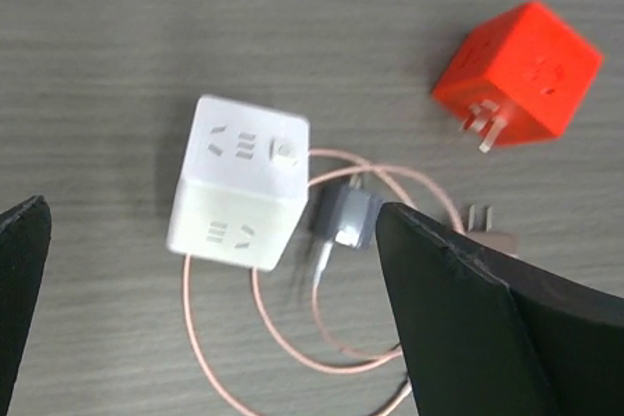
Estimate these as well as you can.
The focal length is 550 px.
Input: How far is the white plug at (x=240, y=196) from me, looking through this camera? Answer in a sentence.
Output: That's 24.7 centimetres.
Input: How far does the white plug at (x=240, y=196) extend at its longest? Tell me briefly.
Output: Roughly 8.2 centimetres.
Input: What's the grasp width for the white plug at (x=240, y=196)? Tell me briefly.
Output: The white plug at (x=240, y=196): about 5.8 centimetres.
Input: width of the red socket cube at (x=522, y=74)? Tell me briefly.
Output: Probably around 8.0 centimetres.
